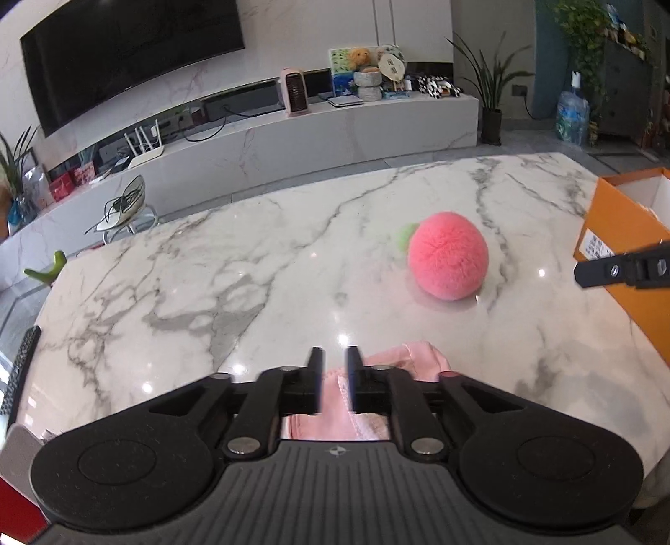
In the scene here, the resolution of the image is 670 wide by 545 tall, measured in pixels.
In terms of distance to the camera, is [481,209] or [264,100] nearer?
[481,209]

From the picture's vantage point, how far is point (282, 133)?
1.338m

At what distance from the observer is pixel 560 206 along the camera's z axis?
41.0 centimetres

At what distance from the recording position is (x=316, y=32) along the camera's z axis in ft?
4.057

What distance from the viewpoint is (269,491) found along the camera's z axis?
46 mm

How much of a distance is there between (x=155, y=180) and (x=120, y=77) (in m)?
0.604

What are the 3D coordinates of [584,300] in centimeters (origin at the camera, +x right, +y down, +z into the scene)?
(28.1, 2.4, 27.2)

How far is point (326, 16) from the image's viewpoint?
118.7 cm

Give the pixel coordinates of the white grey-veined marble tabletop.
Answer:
(251,260)

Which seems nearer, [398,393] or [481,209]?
[398,393]

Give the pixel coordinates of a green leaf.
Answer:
[407,238]

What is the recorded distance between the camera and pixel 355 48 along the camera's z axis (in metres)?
1.300

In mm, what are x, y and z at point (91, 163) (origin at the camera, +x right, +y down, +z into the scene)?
(-1417, -674, 1299)

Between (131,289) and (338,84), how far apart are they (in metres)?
1.541

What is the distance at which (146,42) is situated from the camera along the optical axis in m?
0.947

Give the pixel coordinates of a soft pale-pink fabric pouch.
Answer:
(402, 356)

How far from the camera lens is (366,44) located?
1.333 meters

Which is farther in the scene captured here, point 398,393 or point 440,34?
point 440,34

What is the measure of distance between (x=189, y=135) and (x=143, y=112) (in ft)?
1.053

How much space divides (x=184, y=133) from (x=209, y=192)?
0.384m
